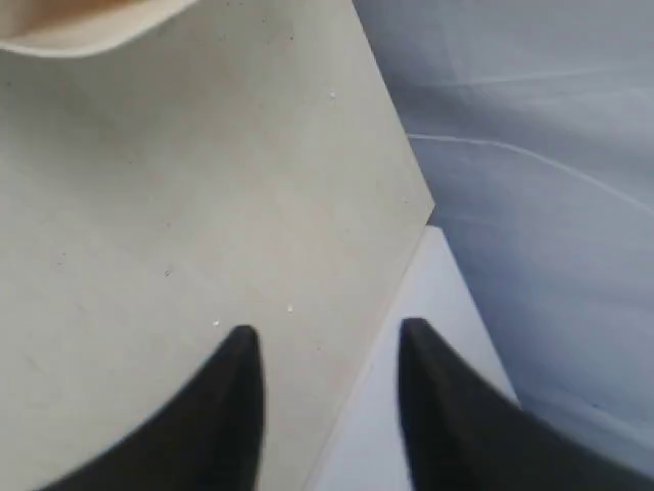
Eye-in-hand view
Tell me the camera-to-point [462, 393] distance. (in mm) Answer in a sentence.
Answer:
In camera coordinates, point [462, 393] has a depth of 84 millimeters.
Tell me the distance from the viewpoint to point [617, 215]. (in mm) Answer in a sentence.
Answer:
Point [617, 215] is at a depth of 690 millimeters.
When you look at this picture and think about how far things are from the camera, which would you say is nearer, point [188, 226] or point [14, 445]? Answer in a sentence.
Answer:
For point [188, 226] versus point [14, 445], closer to the camera is point [14, 445].
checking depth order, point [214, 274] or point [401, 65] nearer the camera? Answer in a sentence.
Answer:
In this photo, of point [214, 274] and point [401, 65], the one closer to the camera is point [214, 274].
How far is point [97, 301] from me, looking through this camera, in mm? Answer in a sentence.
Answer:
From where the picture was taken, point [97, 301] is about 334 millimeters away.
